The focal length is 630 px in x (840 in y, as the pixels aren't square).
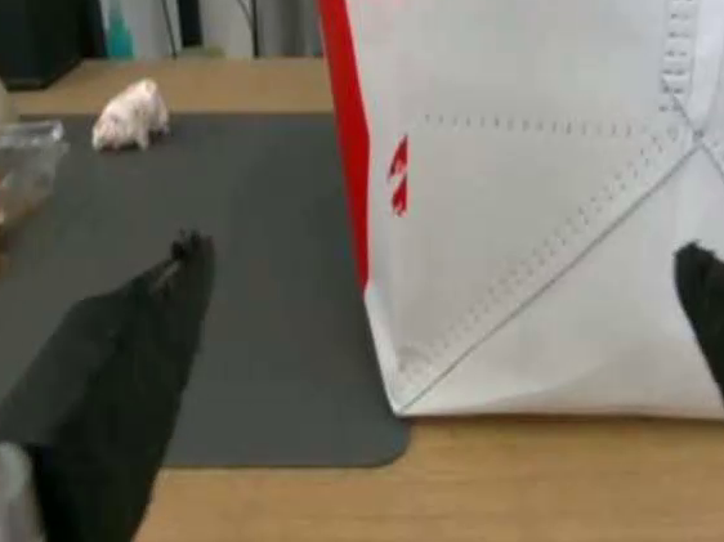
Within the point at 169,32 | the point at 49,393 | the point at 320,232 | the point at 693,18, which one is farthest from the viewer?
the point at 169,32

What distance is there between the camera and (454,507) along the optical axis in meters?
0.230

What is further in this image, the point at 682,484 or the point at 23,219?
the point at 23,219

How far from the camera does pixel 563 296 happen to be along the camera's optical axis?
232 mm

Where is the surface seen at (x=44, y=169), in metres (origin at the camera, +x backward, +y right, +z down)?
(-0.459, -0.226, -0.055)

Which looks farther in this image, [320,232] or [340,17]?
[320,232]

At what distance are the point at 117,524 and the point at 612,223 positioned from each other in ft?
0.603

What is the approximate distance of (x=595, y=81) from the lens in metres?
0.205

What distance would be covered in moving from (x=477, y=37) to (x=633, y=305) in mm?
96

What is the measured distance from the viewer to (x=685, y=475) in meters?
0.238

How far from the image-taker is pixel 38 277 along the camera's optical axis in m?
0.367

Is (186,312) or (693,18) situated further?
(693,18)

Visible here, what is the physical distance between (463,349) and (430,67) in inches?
3.30

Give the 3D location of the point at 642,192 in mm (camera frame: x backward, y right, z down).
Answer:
(-214, 98, -21)

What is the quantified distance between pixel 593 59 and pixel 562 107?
1.5 centimetres

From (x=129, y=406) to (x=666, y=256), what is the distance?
0.637 feet

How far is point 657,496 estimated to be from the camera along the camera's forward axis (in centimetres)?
23.1

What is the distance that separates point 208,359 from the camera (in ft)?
0.990

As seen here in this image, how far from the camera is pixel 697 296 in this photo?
118 millimetres

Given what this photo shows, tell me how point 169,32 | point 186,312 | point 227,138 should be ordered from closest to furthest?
point 186,312, point 227,138, point 169,32

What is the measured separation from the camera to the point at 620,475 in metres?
0.239

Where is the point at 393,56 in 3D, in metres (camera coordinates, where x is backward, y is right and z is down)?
(-0.221, 0.011, -0.057)

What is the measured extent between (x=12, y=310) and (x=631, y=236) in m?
0.308
